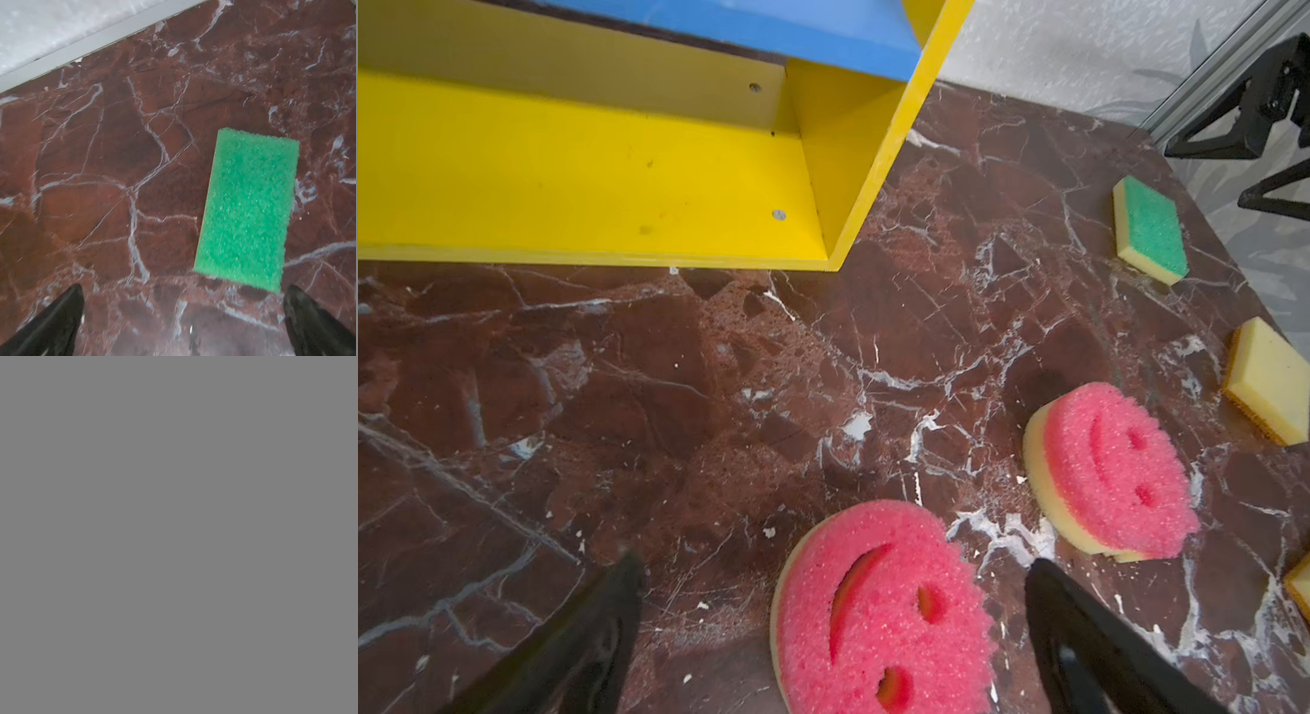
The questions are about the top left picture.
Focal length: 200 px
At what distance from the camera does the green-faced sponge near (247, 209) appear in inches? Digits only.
6.6
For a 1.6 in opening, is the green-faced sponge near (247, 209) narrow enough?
No
